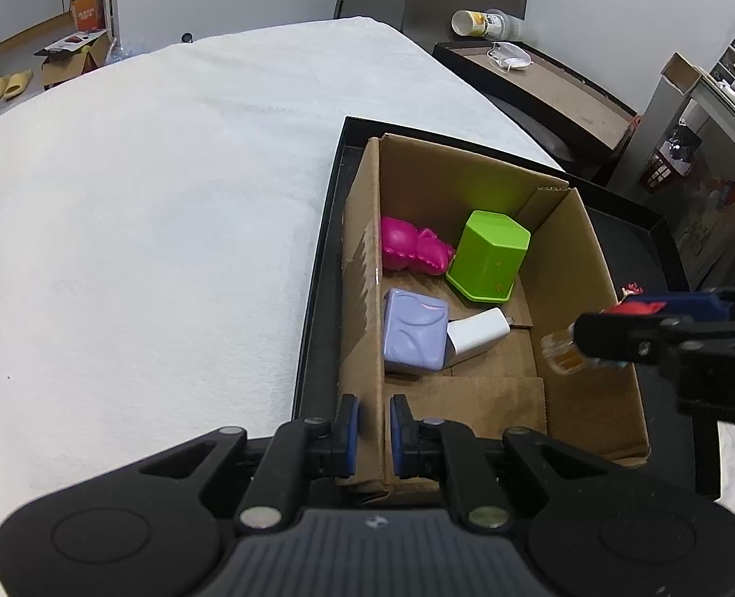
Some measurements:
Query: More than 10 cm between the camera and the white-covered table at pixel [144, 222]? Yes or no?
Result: yes
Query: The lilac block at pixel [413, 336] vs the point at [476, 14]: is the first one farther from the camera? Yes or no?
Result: no
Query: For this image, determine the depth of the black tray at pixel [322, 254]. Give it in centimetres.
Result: From the lens, the black tray at pixel [322, 254] is about 28.3 cm away.
